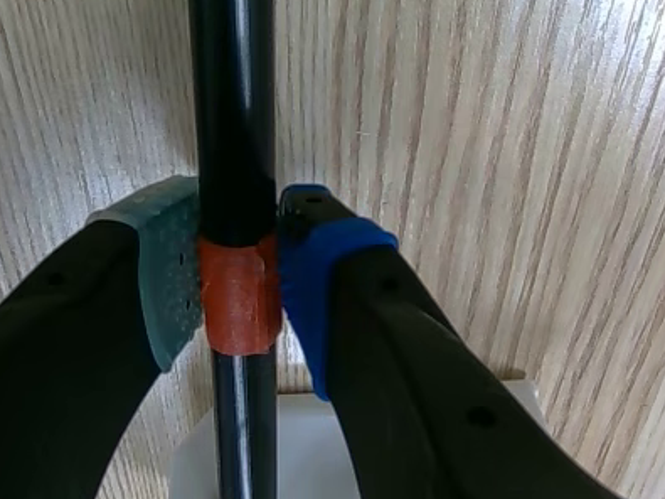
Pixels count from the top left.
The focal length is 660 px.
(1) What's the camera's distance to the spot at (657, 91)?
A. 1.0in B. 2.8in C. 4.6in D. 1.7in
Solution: C. 4.6in
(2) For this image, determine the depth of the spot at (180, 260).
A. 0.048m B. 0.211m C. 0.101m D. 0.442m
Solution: C. 0.101m
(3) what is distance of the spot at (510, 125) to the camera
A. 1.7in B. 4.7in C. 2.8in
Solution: B. 4.7in
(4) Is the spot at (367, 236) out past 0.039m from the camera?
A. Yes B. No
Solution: A. Yes
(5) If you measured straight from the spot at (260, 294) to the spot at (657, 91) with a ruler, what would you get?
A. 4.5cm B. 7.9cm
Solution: B. 7.9cm
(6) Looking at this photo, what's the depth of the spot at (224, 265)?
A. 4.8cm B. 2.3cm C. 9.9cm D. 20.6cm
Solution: C. 9.9cm
